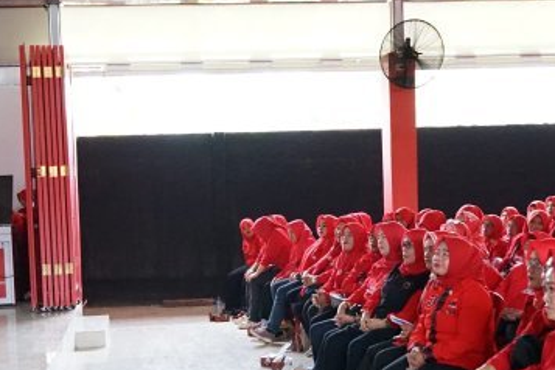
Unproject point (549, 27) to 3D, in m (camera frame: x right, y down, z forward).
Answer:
(3.03, -1.75, 9.89)

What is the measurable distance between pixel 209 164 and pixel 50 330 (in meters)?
3.63

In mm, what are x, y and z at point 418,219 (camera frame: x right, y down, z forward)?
(1011, 255, 6239)

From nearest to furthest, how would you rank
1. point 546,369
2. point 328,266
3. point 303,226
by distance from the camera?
1. point 546,369
2. point 328,266
3. point 303,226

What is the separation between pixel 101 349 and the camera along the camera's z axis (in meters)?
6.68

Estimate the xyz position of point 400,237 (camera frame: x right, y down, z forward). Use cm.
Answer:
(66, 29, 471)

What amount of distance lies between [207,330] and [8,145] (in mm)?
3502

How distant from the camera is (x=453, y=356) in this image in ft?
11.7

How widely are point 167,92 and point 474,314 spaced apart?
258 inches

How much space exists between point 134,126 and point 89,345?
3519mm

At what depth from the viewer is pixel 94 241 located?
30.8 feet

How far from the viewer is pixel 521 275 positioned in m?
3.90

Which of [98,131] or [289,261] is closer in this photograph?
[289,261]

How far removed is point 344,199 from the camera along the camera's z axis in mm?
9889

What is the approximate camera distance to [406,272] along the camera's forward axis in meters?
4.48

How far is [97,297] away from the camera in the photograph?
31.0 feet

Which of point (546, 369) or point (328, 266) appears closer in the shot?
point (546, 369)

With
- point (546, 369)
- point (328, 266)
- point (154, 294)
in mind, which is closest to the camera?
point (546, 369)

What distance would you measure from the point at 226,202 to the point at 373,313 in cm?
524

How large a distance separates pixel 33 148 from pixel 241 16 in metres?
2.77

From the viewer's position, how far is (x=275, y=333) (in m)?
6.59

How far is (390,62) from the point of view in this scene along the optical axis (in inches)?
272
